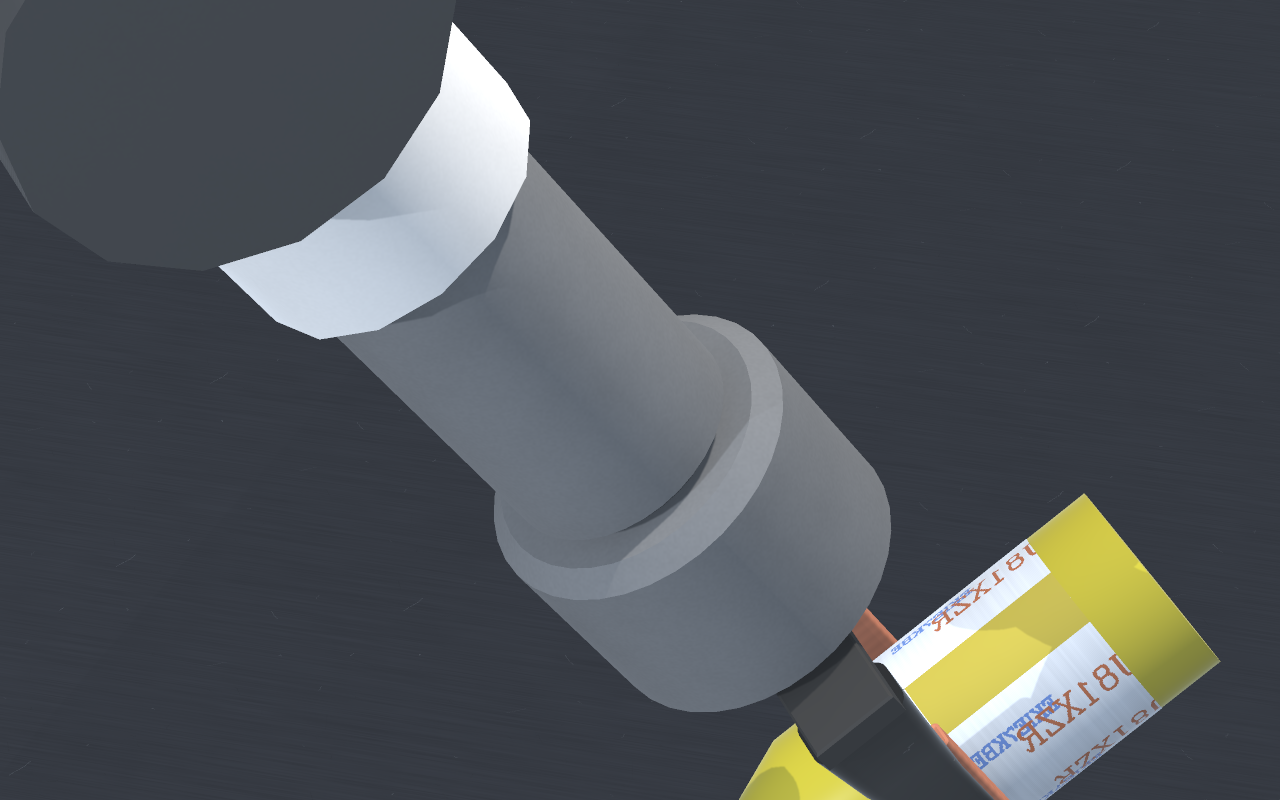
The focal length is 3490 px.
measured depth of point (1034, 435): 204 cm
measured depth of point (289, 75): 52 cm
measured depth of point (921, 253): 218 cm
